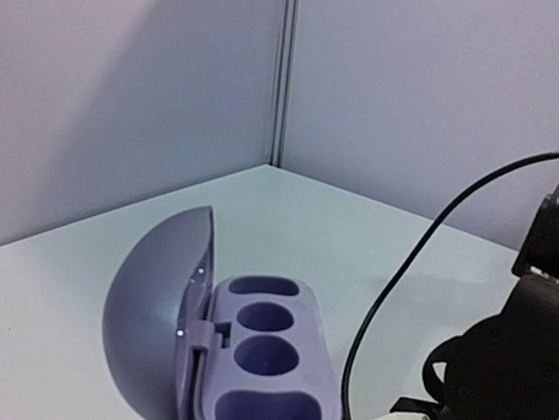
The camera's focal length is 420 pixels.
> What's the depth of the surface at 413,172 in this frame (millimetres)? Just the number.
908
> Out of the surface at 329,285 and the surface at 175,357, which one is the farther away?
surface at 329,285
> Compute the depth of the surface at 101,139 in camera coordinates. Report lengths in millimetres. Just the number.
670
